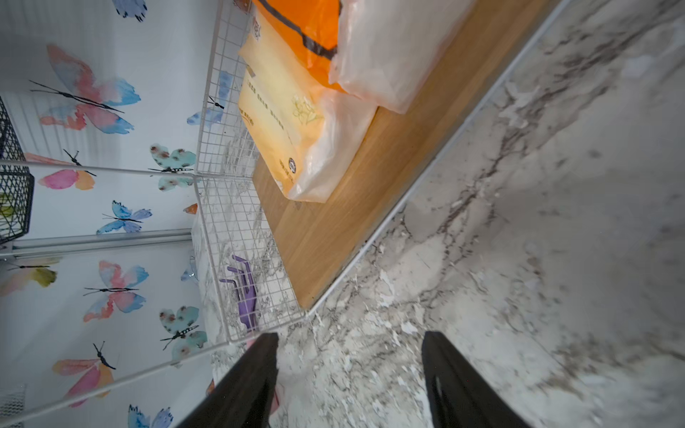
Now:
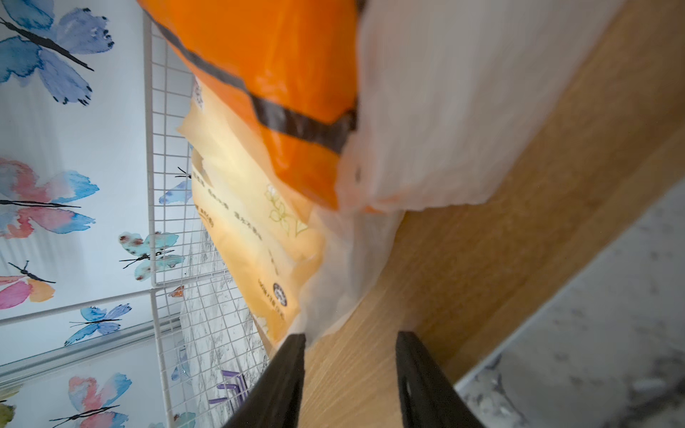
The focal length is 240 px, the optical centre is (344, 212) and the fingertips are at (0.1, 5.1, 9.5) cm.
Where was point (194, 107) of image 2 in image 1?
[251, 39]
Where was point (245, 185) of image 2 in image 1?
[279, 94]
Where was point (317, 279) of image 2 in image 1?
[314, 150]
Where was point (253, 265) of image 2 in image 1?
[276, 150]
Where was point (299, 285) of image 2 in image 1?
[303, 155]
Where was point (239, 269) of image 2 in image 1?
[267, 153]
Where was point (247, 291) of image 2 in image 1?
[271, 167]
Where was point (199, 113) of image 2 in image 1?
[255, 44]
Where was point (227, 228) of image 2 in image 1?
[262, 125]
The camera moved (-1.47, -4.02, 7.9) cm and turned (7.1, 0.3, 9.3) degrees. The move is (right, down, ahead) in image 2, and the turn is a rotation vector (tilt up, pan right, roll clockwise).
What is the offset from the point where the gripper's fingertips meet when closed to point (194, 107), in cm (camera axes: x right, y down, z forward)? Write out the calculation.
In image 1: (251, 39)
Lens distortion: small
With the camera's turn undone = (251, 39) rotated by (-7.1, -0.3, -9.3) degrees = (234, 96)
Shift in x = 234 - 194 = 40 px
Pixels from centre = 234 - 344 = -110 px
Depth = (focal length * move right - pixels from centre * move ahead) / shift = (240 * (-1.47) - (-110) * 7.9) / 40 = (-352.8 - (-869)) / 40 = 516.2 / 40 = 12.9 cm
Right of the camera ~ -8.1 cm
Down from the camera ~ -5.3 cm
Offset = (right, down, depth) - fingertips = (-8.1, -5.3, 12.9) - (0.1, 5.1, 9.5) = (-8.2, -10.4, 3.4) cm
If I closed now, would that point be between the fingertips? no
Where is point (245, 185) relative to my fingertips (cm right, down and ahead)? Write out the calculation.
In image 1: (279, 94)
Lens distortion: small, but non-square pixels can throw off triangulation
Estimated depth ~ 10.9 cm
Right of the camera = (x - centre x) * depth / focal length = (245 - 344) * 10.9 / 240 = -4.5 cm
Down from the camera = (y - centre y) * depth / focal length = (185 - 212) * 10.9 / 240 = -1.2 cm
Offset = (right, down, depth) - fingertips = (-4.5, -1.2, 10.9) - (0.1, 5.1, 9.5) = (-4.6, -6.3, 1.4) cm
If I closed now, would that point be between the fingertips? no
